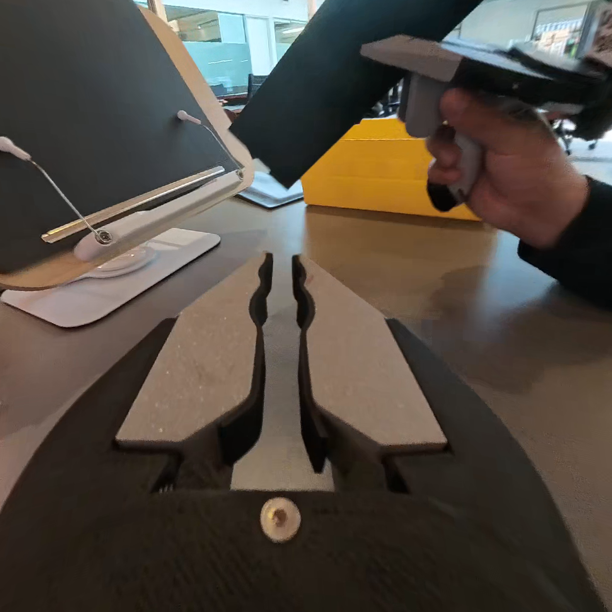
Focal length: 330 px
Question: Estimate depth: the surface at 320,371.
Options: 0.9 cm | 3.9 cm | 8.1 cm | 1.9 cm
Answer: 8.1 cm

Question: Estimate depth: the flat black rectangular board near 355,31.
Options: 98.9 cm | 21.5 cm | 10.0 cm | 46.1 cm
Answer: 21.5 cm

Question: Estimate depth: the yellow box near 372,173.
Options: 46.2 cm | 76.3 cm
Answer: 46.2 cm

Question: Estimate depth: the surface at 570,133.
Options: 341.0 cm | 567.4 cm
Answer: 341.0 cm

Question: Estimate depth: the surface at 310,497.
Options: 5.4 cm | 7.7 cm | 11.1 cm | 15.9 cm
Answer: 5.4 cm

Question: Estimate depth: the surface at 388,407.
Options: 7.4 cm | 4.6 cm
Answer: 7.4 cm

